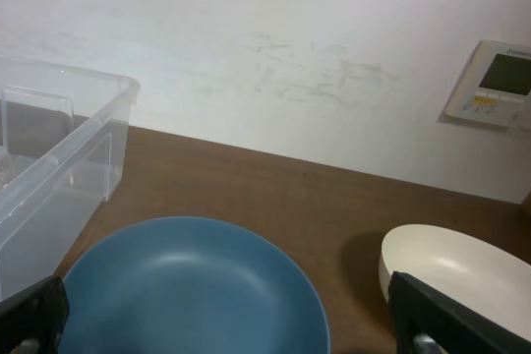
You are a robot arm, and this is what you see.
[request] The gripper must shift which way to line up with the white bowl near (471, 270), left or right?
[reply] right
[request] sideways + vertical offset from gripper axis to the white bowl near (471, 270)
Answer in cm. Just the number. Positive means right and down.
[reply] (29.8, 18.8)
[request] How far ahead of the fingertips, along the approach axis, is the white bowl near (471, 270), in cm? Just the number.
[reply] 22.7
